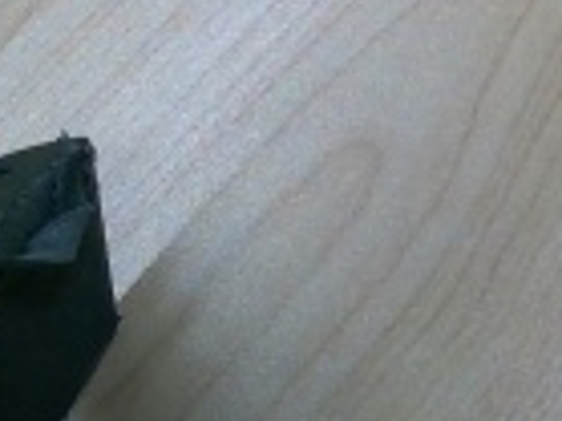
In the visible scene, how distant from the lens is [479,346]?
9.6 centimetres

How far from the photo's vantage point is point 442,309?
0.098 metres

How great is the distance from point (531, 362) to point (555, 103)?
0.034 metres

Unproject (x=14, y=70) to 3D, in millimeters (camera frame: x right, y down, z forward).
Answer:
(-34, -18, 119)

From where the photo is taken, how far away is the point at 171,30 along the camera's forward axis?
0.118 m

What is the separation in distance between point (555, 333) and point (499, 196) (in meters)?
0.018

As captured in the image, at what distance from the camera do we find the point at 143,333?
0.102m

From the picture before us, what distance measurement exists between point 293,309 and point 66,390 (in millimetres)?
28

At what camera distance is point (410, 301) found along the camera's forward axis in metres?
0.099

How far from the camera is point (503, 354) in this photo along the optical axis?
95mm

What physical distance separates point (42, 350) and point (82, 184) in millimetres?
18

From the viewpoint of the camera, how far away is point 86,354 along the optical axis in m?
0.086

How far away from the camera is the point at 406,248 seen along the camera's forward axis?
10.2 cm

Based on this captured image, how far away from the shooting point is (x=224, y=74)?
0.115 meters

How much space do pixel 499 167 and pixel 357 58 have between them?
24 millimetres

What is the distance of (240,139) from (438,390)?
0.129 feet

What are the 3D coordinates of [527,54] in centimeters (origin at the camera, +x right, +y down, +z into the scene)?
(3.2, -2.0, 11.0)

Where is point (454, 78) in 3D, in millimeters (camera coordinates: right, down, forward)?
(22, -17, 110)
